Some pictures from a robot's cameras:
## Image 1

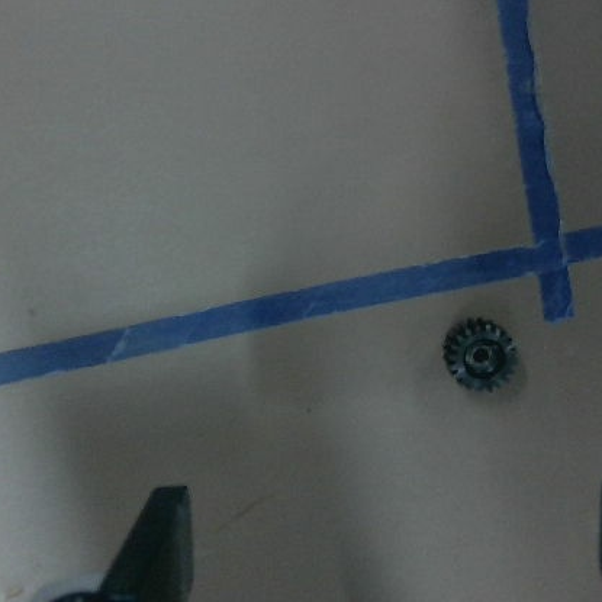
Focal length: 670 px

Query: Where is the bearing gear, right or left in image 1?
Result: Right
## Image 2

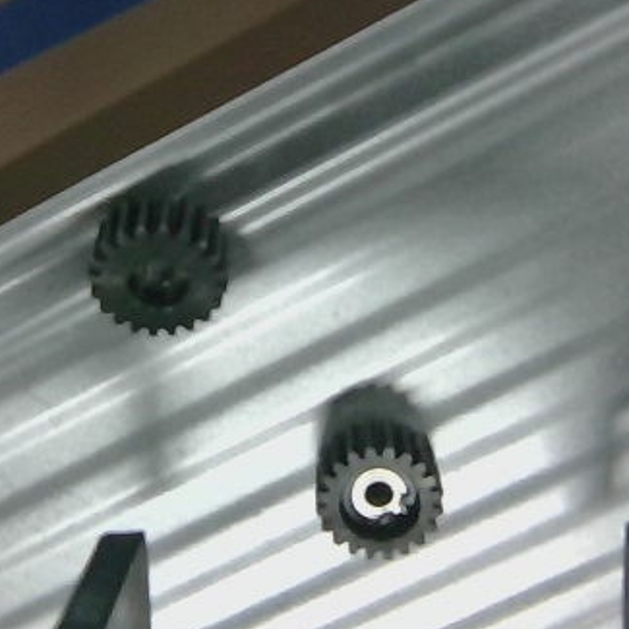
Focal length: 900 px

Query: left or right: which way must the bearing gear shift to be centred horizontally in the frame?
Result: Right
